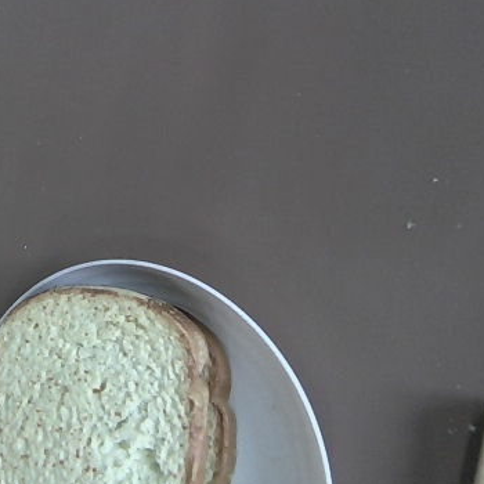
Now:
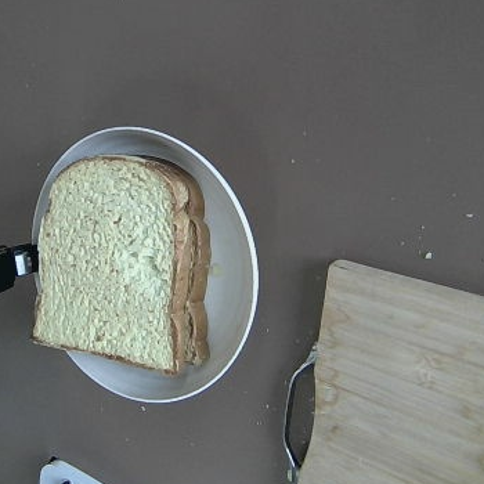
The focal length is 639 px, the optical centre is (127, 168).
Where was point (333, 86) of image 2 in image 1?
out of view
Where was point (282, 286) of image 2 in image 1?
[380, 441]
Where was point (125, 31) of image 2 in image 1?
[123, 13]
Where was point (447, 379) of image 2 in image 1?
out of view
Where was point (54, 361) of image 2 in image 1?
out of view
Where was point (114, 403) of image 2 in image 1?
out of view
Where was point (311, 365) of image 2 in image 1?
out of view
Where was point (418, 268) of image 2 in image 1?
out of view
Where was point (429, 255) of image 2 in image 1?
out of view
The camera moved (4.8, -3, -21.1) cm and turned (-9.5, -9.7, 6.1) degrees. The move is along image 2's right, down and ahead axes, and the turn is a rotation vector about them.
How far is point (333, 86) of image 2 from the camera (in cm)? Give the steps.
Match in image 1: out of view, so can't triangulate
Depth ≈ 44.2 cm
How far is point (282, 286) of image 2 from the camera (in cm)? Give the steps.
Match in image 1: (380, 441)
Lens distortion: small
Corrected for the turn = (380, 441) rotated by (9.5, 9.7, -6.1) degrees = (521, 306)
Parallax in x = 521 - 282 = 239 px
Pixels from centre = 521 - 127 = 394 px
Depth = (focal length * move right - pixels from centre * move ahead) / parallax = (639 * 4.8 - 394 * (-21.1)) / 239 = (3067.2 - (-8313.4)) / 239 = 11380.6 / 239 = 47.6 cm
